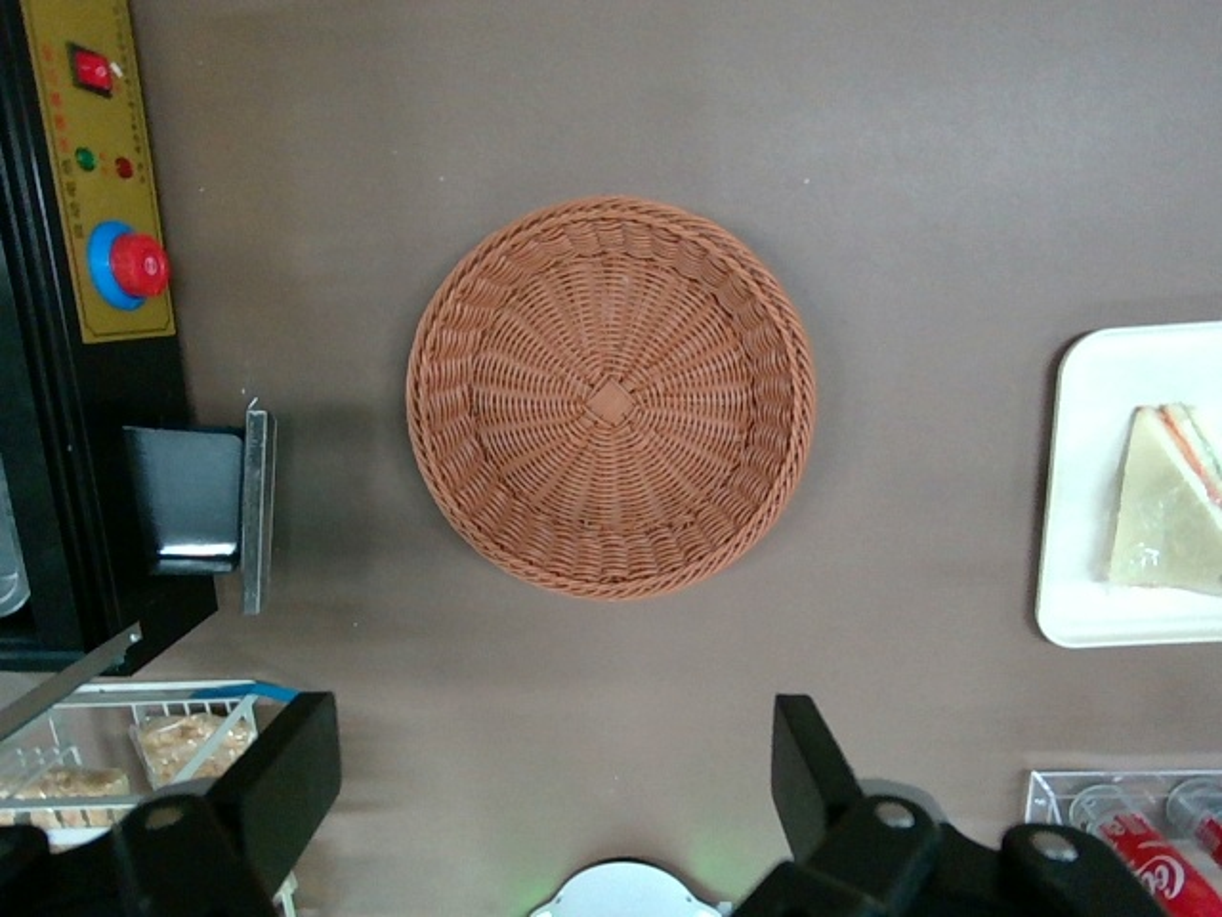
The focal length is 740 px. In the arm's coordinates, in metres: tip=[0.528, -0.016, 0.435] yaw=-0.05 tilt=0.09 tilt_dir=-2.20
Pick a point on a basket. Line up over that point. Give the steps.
Basket: pixel (613, 373)
Going straight down, the gripper lands at: (625, 403)
Error right in the image ≈ -0.008 m
Error up in the image ≈ 0.024 m
Image right, in the arm's axes = (cos(yaw), sin(yaw)) = (cos(-0.05), sin(-0.05)) = (0.999, -0.050)
Image up, in the arm's axes = (-sin(yaw), cos(yaw)) = (0.050, 0.999)
Move = error right × image right + error up × image up = -0.008 × (0.999, -0.050) + 0.024 × (0.050, 0.999) = (-0.007, 0.024) m
Target = tip + move = (0.528, -0.016) + (-0.007, 0.024) = (0.521, 0.008) m
Distance to move = √((-0.007)² + 0.024²) = 0.025 m
Lined up to begin with (within 0.02 m)? 0.025 ≥ 0.02, so no
